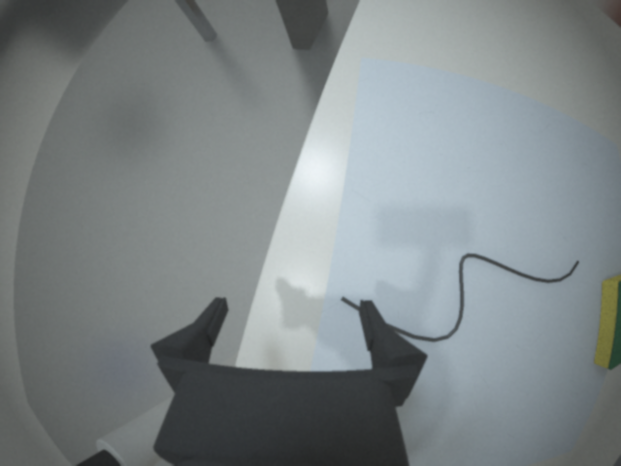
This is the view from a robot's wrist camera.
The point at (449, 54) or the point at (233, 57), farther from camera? the point at (233, 57)
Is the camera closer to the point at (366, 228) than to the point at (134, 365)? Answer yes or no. yes
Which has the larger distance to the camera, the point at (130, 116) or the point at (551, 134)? the point at (130, 116)
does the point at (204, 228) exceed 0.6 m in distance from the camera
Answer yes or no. yes
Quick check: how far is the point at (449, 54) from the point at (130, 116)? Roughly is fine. 2.2 m
